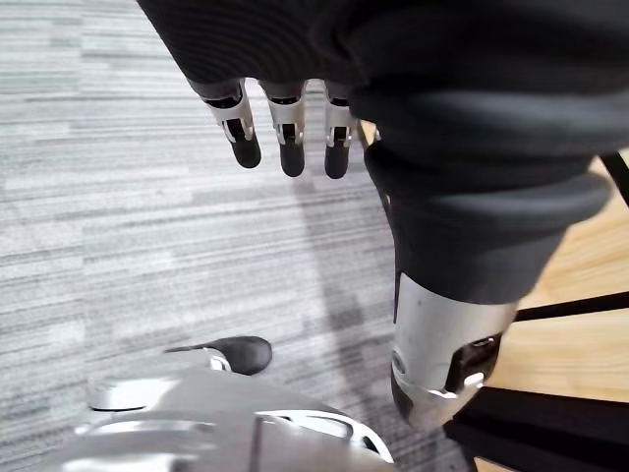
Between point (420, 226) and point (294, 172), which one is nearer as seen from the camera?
point (420, 226)

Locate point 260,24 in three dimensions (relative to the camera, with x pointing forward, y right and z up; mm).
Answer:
(69, -14, 51)

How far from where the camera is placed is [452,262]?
0.07 metres

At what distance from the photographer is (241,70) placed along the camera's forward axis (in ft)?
0.28

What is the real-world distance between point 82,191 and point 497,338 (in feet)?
2.40

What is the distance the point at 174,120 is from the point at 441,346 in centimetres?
77.5

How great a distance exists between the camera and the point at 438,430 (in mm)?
592

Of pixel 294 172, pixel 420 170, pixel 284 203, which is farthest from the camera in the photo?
pixel 284 203

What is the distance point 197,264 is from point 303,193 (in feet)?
0.93

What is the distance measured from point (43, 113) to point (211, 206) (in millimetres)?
393

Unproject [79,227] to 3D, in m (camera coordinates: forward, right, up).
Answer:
(0.559, -0.458, 0.032)

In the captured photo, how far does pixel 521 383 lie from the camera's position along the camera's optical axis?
0.42 meters

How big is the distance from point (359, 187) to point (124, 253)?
52.8 cm

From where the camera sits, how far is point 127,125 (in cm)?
65.3

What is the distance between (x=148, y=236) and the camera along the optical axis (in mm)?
584

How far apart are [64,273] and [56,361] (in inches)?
5.81

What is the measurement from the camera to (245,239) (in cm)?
63.0

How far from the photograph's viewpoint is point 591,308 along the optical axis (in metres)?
0.32

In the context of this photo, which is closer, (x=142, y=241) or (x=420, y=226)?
(x=420, y=226)

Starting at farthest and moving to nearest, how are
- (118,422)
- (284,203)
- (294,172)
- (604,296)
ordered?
(284,203)
(604,296)
(294,172)
(118,422)

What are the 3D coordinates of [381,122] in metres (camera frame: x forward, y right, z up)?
(0.061, 0.012, 0.025)

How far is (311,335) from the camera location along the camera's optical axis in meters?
0.59
